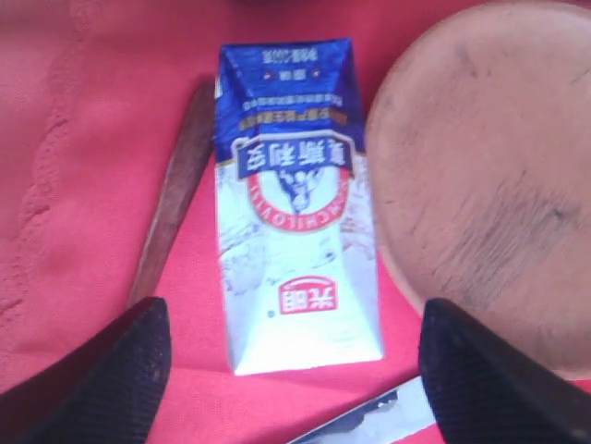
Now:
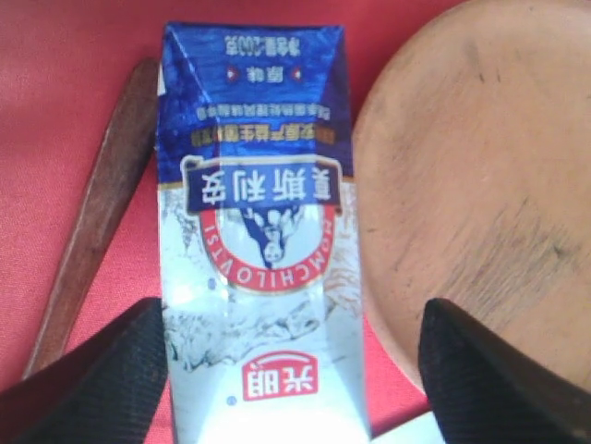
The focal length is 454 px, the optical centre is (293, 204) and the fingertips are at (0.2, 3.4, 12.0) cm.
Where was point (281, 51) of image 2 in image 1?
[303, 58]
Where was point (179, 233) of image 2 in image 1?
[231, 196]
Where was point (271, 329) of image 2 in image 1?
[299, 260]
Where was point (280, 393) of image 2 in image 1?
[307, 308]
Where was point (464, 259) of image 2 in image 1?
[473, 224]
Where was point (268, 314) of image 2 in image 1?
[297, 249]
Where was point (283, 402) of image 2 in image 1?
[310, 316]
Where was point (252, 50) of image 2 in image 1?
[282, 59]
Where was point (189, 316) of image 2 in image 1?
[239, 255]
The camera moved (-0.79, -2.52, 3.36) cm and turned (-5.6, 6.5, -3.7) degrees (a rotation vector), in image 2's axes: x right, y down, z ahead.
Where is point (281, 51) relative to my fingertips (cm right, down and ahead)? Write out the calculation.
In image 1: (303, 58)
Lens distortion: small
Without the rotation = (303, 58) rotated by (5.6, -6.5, 3.7) degrees = (262, 6)
Disparity in y = 6 - 51 = -45 px
Pixels from centre = 6 - 204 = -198 px
Depth = (focal length × move down - pixels from centre × move ahead) / disparity = (454 × (-2.52) - (-198) × 3.36) / (-45) = (-1144.08 - (-665.28)) / (-45) = -478.8 / (-45) = 10.6 cm
Right of the camera = (x - centre x) × depth / focal length = (281 - 293) × 10.6 / 454 = -0.3 cm
Down from the camera = (y - centre y) × depth / focal length = (51 - 204) × 10.6 / 454 = -3.6 cm
Offset = (right, down, depth) - fingertips = (-0.3, -3.6, 10.6) - (0.2, 3.4, 12.0) = (-0.5, -7.0, -1.4) cm
Between the fingers? no
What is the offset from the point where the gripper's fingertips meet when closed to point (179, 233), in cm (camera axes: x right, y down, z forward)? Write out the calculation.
In image 1: (231, 196)
Lens distortion: small
Without the rotation = (231, 196) rotated by (5.6, -6.5, 3.7) degrees = (179, 145)
Disparity in y = 145 - 233 = -88 px
Pixels from centre = 145 - 204 = -59 px
Depth = (focal length × move down - pixels from centre × move ahead) / disparity = (454 × (-2.52) - (-59) × 3.36) / (-88) = (-1144.08 - (-198.24)) / (-88) = -945.84 / (-88) = 10.7 cm
Right of the camera = (x - centre x) × depth / focal length = (179 - 293) × 10.7 / 454 = -2.7 cm
Down from the camera = (y - centre y) × depth / focal length = (233 - 204) × 10.7 / 454 = 0.7 cm
Offset = (right, down, depth) - fingertips = (-2.7, 0.7, 10.7) - (0.2, 3.4, 12.0) = (-2.9, -2.7, -1.3) cm
Between the fingers? no
